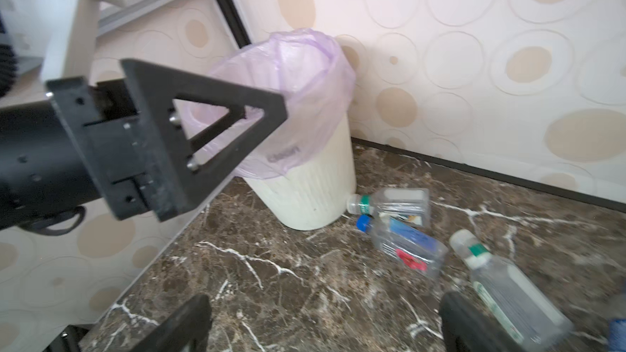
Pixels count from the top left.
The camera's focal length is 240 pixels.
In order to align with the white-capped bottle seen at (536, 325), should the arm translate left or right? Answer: right
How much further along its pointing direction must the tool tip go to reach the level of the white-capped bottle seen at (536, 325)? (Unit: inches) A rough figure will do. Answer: roughly 5 in
